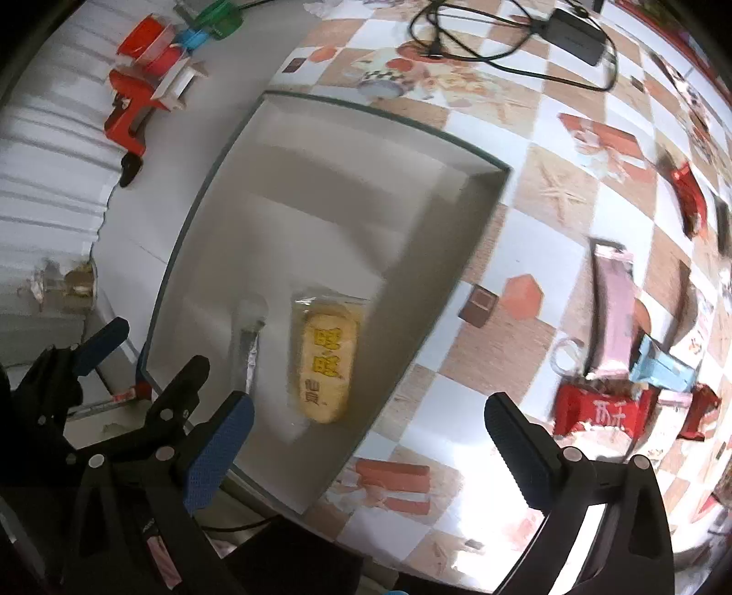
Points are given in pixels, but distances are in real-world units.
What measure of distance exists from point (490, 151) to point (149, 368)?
35.9cm

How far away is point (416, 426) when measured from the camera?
0.19 m

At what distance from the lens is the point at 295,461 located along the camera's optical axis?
207mm

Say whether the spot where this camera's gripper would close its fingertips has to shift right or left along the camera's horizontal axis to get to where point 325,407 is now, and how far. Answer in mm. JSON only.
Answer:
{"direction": "left", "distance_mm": 31}

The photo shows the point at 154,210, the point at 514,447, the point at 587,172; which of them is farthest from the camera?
the point at 154,210

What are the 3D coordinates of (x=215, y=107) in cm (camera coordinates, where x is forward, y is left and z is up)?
(92.0, 72.4, 96.8)

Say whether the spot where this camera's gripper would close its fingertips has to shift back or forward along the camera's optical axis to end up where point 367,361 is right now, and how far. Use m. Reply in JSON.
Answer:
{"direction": "forward", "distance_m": 0.062}

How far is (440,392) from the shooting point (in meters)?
0.18

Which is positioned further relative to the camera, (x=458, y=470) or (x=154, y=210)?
(x=154, y=210)

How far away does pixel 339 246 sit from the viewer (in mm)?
194

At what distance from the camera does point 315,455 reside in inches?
7.97

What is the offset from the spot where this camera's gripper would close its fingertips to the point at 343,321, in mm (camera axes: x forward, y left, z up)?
(53, 18, 30)

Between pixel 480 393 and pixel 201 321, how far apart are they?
9.41 inches

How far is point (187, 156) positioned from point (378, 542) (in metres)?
1.46

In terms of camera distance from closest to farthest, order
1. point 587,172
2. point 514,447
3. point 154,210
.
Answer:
1. point 514,447
2. point 587,172
3. point 154,210

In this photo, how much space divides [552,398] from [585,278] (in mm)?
89

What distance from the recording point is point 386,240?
0.19 metres

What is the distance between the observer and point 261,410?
212mm

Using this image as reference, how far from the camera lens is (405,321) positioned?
18.5 centimetres

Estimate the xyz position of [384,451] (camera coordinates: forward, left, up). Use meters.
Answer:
(0.195, -0.011, -0.105)

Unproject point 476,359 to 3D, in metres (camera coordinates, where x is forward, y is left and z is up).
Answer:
(0.179, -0.072, -0.032)

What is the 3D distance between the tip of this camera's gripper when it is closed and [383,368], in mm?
61

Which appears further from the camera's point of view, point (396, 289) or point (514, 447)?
point (396, 289)

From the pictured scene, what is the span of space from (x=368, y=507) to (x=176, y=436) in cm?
17.3

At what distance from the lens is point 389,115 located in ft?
0.51

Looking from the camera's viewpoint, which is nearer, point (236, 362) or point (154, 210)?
point (236, 362)

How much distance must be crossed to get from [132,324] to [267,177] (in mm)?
1399
